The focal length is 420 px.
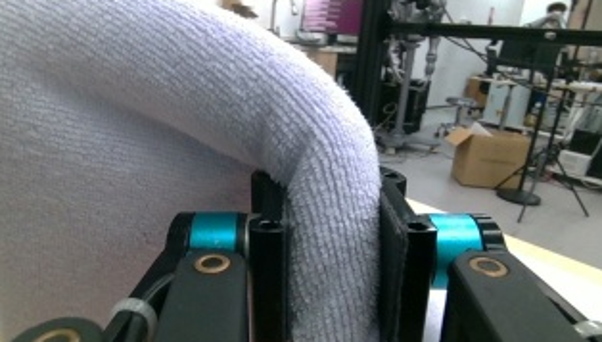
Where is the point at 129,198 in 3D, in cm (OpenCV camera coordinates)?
(-4.0, 0.6, 9.5)

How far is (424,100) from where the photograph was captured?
4.324 meters

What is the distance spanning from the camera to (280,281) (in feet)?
0.259

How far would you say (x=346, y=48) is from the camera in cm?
401.9

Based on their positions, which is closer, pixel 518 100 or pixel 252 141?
pixel 252 141

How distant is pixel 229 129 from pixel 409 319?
0.171 ft

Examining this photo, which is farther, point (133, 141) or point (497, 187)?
point (497, 187)

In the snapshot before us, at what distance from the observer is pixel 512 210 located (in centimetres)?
261.9

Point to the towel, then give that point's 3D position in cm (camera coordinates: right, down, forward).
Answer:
(167, 141), at (-3.0, -0.7, 9.4)

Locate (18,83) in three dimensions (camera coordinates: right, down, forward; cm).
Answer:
(-6.1, -1.9, 8.7)

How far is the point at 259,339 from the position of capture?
0.270 ft

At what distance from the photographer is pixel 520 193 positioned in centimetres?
278.7

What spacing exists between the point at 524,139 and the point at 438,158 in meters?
0.843

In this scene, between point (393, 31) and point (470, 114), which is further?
point (470, 114)

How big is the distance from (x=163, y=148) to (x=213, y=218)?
0.075ft

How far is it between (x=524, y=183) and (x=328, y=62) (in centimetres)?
188.1

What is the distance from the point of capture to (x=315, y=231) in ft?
0.270

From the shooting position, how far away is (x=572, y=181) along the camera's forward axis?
3.079 m
